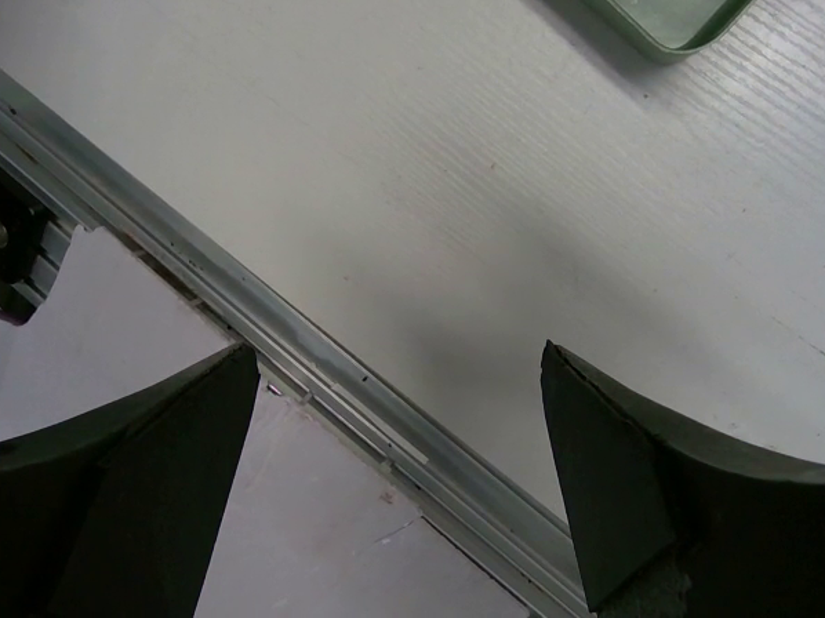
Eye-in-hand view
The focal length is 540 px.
The straight-line distance between the gripper tips and the green tray at pixel x=671, y=4 is 18.5 centimetres.
